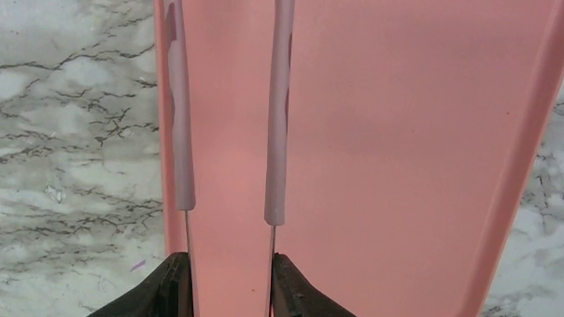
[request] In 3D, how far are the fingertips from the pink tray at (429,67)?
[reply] 16 centimeters in a straight line.
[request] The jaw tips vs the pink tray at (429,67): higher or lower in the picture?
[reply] In the picture, the jaw tips appear lower than the pink tray at (429,67).
